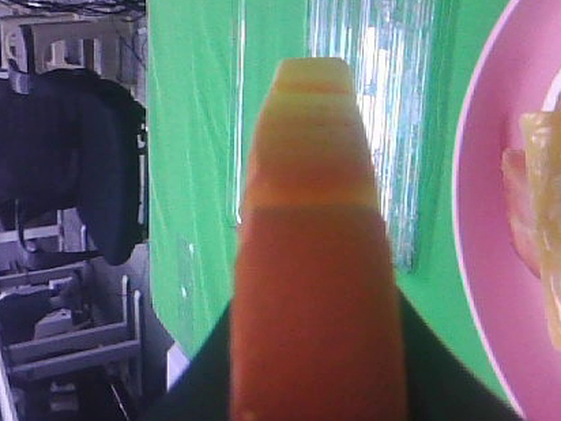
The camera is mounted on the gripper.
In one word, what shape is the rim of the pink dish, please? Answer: Round
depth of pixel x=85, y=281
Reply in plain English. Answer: Maybe 3045 millimeters.
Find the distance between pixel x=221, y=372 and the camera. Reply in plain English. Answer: Estimated at 91 millimeters.
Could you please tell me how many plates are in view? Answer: Just one
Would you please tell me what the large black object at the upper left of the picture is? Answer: A black chair
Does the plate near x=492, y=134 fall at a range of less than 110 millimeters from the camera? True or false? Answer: false
